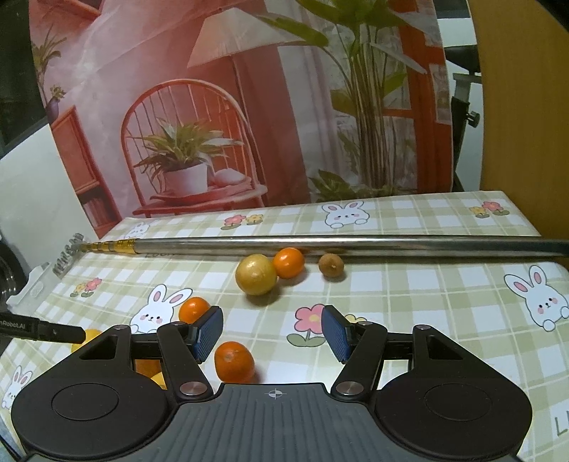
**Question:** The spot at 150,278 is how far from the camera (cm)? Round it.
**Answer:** 39 cm

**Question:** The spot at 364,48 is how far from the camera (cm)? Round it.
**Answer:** 42 cm

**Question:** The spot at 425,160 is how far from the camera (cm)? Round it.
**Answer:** 53 cm

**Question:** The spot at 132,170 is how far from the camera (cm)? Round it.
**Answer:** 70 cm

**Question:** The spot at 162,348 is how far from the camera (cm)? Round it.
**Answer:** 8 cm

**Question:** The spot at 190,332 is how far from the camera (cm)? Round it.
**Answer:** 10 cm

